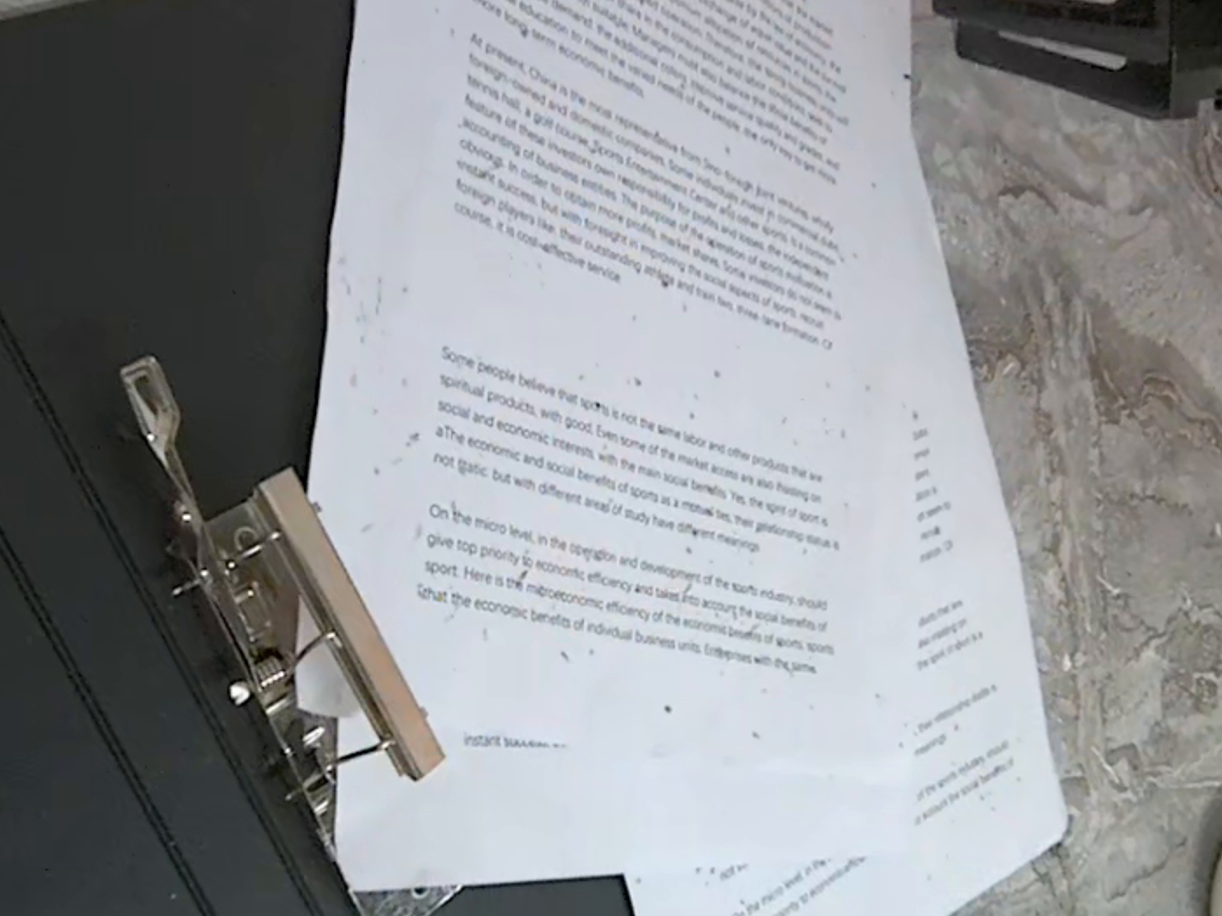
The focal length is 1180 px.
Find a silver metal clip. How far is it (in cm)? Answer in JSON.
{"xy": [261, 562], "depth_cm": 25.0}
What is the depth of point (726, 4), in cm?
37.3
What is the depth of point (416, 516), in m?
0.289
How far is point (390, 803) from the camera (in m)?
0.277
